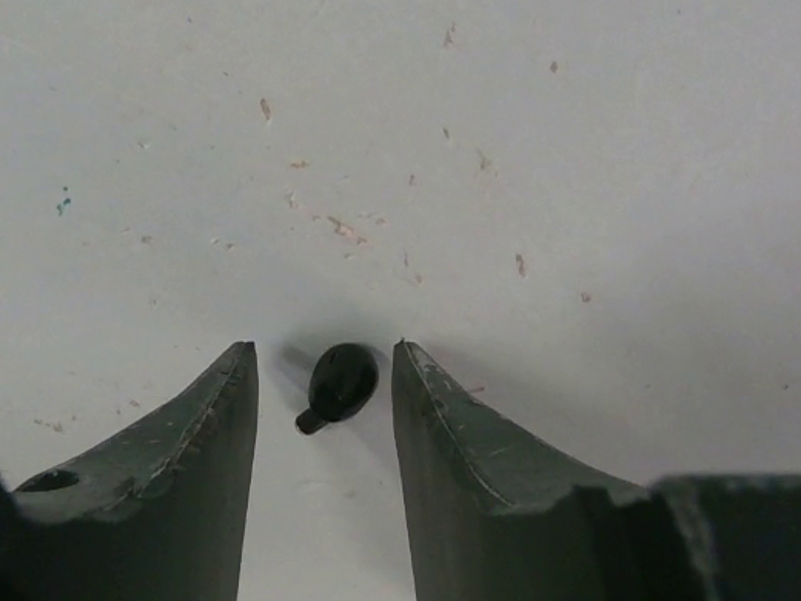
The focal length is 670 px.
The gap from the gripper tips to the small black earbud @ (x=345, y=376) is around 0.8 centimeters.
